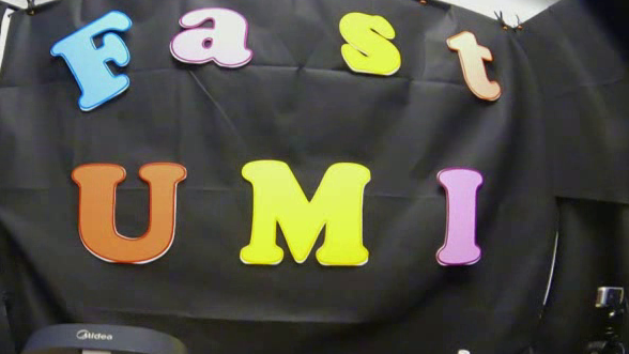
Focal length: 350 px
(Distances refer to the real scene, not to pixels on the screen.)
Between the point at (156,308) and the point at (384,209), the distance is 67.9 centimeters.
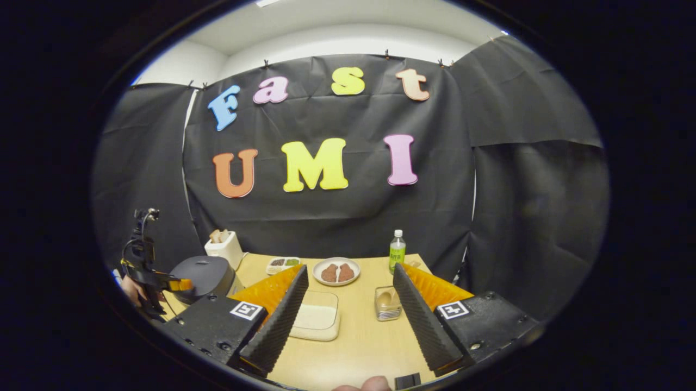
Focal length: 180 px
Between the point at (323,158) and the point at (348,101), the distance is 40.8 centimeters.
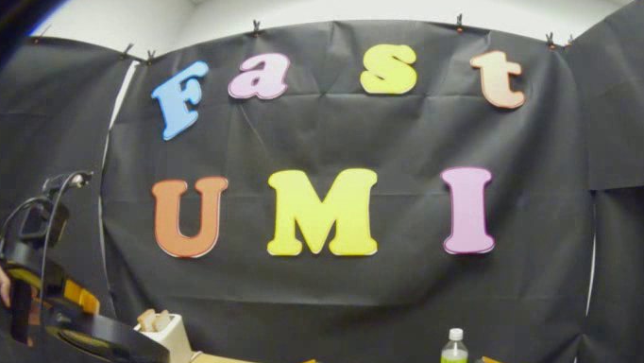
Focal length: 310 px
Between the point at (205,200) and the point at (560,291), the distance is 126.6 centimeters.
